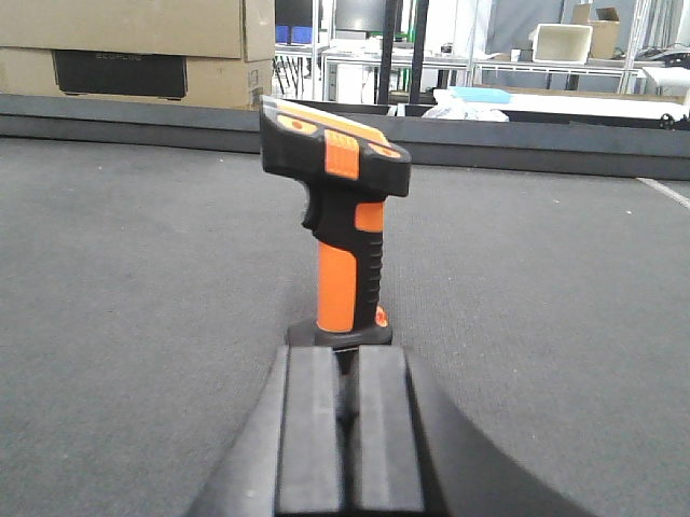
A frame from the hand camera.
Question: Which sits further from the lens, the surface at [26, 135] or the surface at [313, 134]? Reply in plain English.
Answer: Comparing the surface at [26, 135] and the surface at [313, 134], the more distant object is the surface at [26, 135].

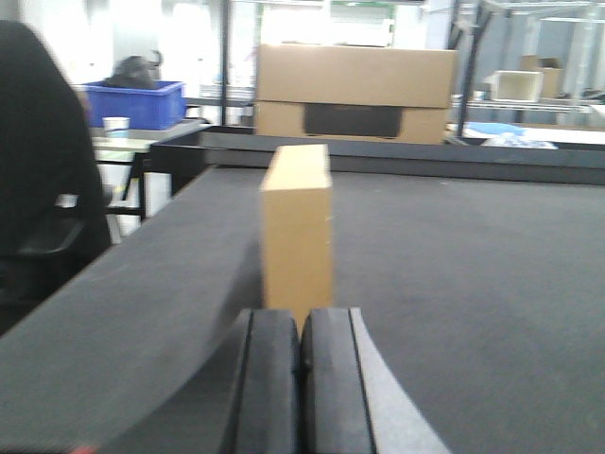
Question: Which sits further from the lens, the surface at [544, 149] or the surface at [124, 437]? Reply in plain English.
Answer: Comparing the surface at [544, 149] and the surface at [124, 437], the more distant object is the surface at [544, 149].

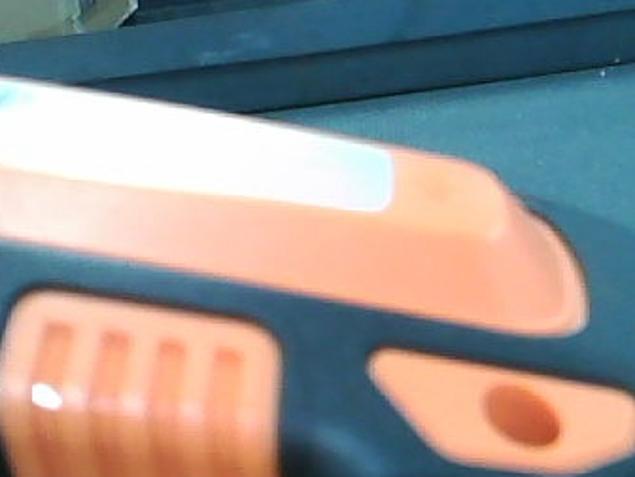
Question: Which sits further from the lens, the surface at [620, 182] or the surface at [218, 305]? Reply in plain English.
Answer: Comparing the surface at [620, 182] and the surface at [218, 305], the more distant object is the surface at [620, 182].

